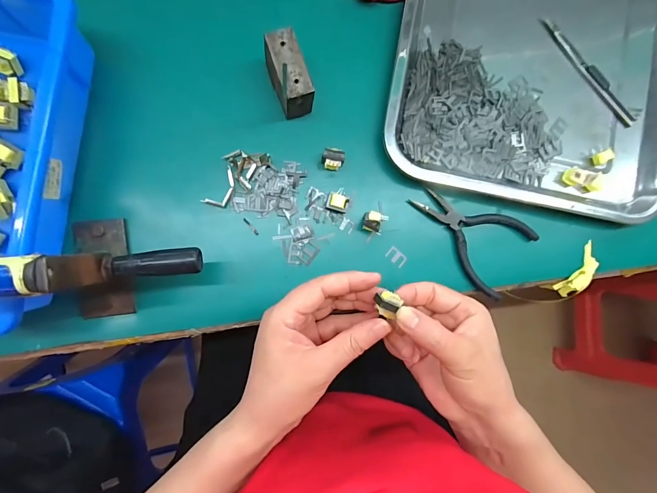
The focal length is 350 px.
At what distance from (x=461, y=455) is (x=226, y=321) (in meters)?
0.211

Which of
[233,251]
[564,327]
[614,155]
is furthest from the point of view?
[564,327]

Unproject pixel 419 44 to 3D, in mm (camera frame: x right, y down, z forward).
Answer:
(88, -195, 341)

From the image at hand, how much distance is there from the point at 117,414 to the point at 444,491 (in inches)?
21.93

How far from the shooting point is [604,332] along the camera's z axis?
37.28 inches

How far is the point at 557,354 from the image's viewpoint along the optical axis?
3.587 feet

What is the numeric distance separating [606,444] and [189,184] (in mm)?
1637

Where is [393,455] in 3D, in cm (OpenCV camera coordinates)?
(4.4, 14.2, 24.0)

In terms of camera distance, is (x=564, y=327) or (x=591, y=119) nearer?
(x=591, y=119)

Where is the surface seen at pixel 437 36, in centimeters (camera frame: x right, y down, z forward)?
(10.6, -20.5, 34.4)

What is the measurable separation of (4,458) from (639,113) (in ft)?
3.009

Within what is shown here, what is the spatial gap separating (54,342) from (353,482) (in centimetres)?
26.0

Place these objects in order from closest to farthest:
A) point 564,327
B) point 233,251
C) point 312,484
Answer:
point 312,484 < point 233,251 < point 564,327

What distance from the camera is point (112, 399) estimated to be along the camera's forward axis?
1.891ft

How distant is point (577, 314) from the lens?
39.64 inches

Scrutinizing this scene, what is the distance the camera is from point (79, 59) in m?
0.273

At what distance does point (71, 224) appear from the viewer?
0.294 metres

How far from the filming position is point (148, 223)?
301 millimetres

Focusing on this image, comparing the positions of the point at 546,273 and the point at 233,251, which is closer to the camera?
the point at 233,251

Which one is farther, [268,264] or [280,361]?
[268,264]

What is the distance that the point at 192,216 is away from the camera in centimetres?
30.6

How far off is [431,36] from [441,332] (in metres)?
0.282

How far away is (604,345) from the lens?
95.3 centimetres
